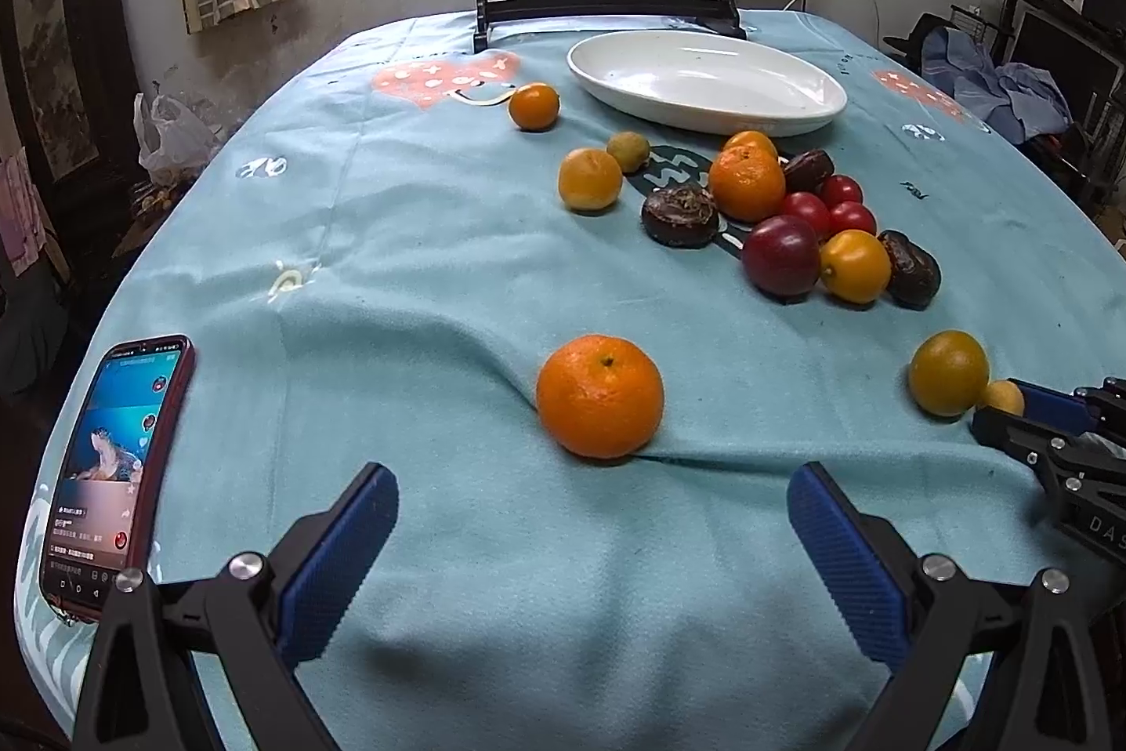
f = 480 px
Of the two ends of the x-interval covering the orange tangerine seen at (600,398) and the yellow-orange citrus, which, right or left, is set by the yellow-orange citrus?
right

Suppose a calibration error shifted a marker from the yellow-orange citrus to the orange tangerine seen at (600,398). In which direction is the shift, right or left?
left

